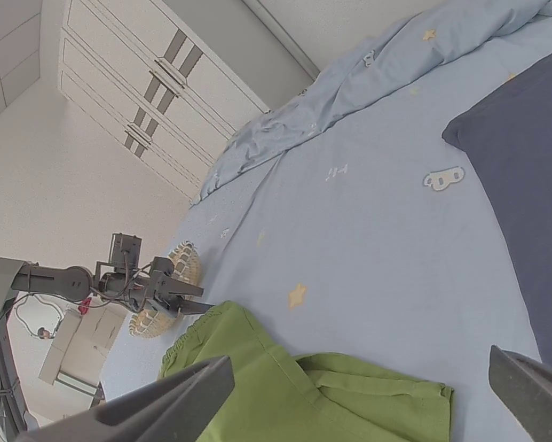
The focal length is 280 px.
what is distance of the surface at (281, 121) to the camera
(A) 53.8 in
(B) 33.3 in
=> B
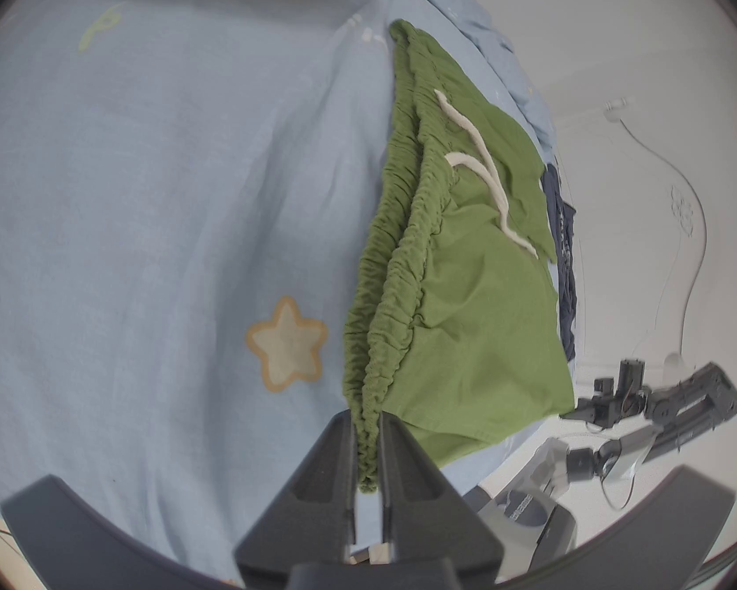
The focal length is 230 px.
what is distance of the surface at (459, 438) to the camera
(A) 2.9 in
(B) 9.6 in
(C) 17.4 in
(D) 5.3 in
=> D
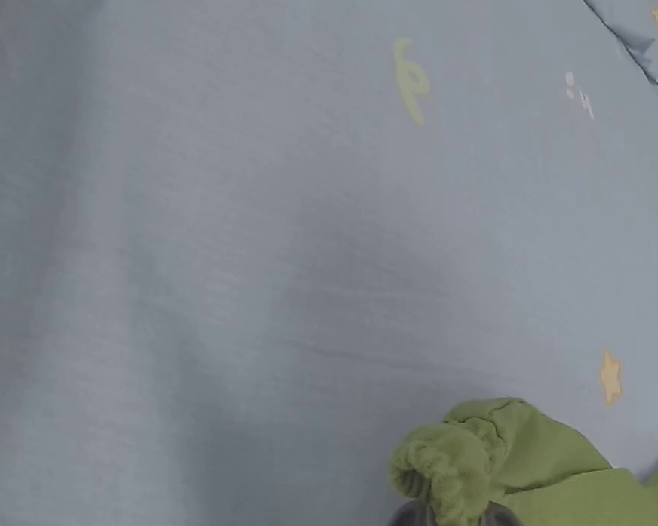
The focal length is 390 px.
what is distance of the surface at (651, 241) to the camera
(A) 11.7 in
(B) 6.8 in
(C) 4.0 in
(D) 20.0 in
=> A
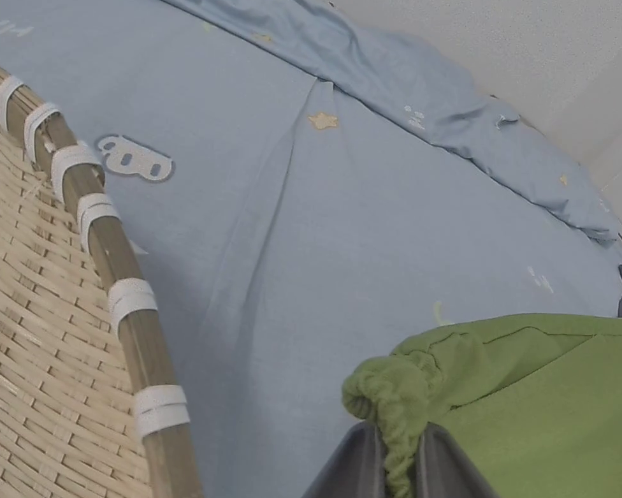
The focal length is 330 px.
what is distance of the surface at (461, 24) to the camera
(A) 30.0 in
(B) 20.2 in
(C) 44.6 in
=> C
